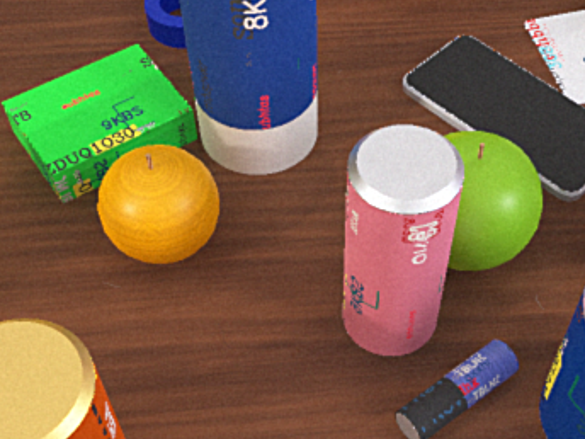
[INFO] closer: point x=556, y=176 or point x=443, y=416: point x=443, y=416
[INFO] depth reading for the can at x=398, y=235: 42.2 cm
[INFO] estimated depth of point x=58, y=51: 67.0 cm
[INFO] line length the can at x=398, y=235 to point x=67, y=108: 26.7 cm
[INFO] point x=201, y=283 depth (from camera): 54.7 cm
